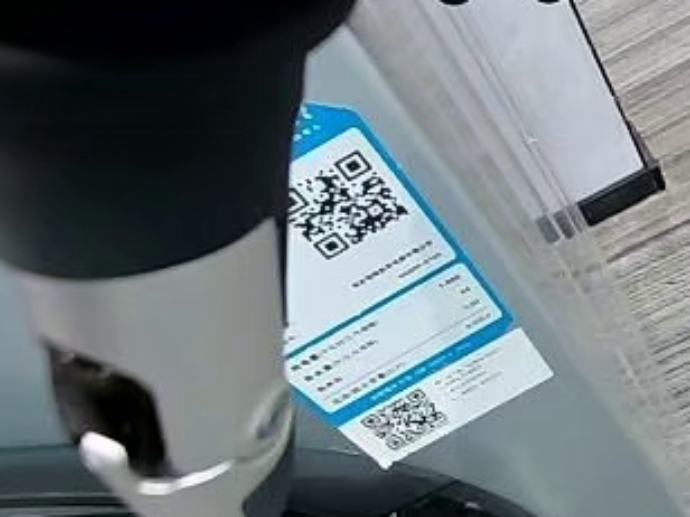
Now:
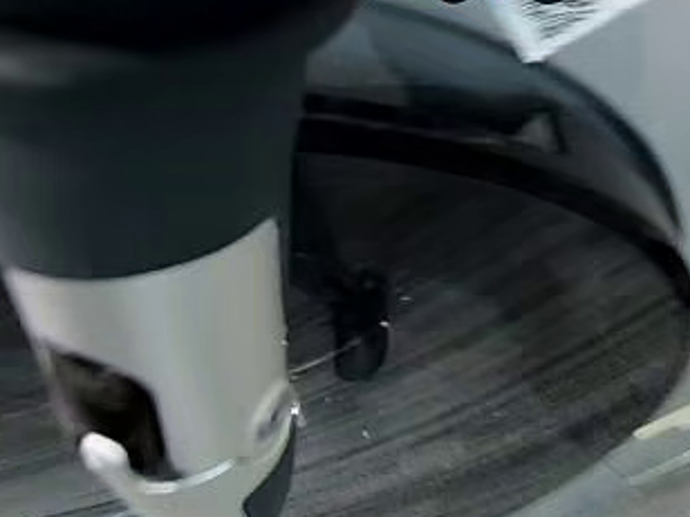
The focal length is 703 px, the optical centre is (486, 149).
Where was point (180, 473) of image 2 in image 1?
on the gripper
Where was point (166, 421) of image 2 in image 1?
on the gripper
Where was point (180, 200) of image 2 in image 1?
on the gripper
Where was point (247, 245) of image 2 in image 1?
on the gripper
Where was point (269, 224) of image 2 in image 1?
on the gripper
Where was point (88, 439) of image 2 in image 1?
on the gripper
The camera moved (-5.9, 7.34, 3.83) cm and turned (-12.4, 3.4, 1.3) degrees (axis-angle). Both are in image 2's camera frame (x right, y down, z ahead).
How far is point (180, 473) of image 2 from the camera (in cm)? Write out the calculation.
Same point in image 1: it moves with the camera, so can't triangulate
Depth ≈ 9.5 cm
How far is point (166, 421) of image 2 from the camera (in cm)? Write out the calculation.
Same point in image 1: it moves with the camera, so can't triangulate
Depth ≈ 8.7 cm
